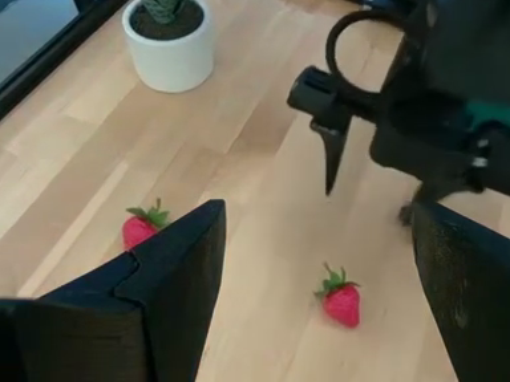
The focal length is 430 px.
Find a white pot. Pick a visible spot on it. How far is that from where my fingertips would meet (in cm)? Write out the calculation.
Where the fingertips would meet: pixel (317, 222), depth ≈ 11.0 cm
White pot: pixel (174, 63), depth ≈ 46.9 cm
Ahead = object depth - fingertip depth = 46.9 - 11.0 = 35.9 cm
Right of the fingertips ≈ -12.2 cm
Down from the fingertips ≈ -11.1 cm
Total distance = √(ahead² + right² + down²) = √(35.9² + (-12.2)² + (-11.1)²) = 39.5 cm
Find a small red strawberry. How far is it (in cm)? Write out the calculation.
Pixel: (340, 293)
Edge pixels: (316, 295), (359, 295)
Apparent size = 359 - 316 = 43 px
Physical size ≈ 3.9 cm
Depth = focal length · physical size / apparent size = 430 · 3.9 / 43 = 39.0 cm
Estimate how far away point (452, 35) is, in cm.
21.6
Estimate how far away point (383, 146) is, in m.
0.28
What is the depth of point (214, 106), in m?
0.49
